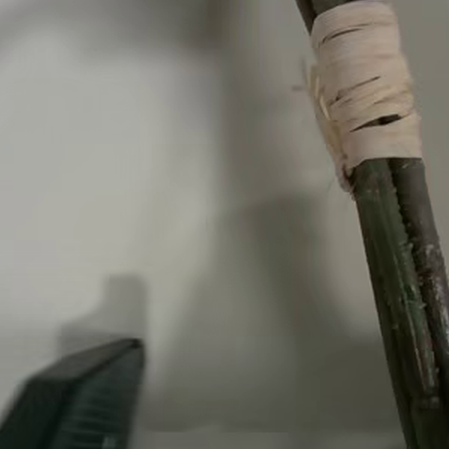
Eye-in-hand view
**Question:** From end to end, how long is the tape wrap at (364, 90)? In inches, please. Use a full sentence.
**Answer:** The estimate for the length of the tape wrap at (364, 90) is 0.9in.

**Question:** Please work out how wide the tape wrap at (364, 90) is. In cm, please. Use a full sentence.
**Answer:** Measured across, the tape wrap at (364, 90) comes to 1.5cm.

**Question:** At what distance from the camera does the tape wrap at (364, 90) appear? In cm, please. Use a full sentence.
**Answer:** The distance between the lens and the tape wrap at (364, 90) is 8.3cm.

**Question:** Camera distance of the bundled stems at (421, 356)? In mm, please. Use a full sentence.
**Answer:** In this image, the depth of the bundled stems at (421, 356) is roughly 85mm.

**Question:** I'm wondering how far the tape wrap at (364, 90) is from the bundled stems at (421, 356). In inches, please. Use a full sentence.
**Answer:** The distance from the bundled stems at (421, 356) to the tape wrap at (364, 90) is 1.5in.

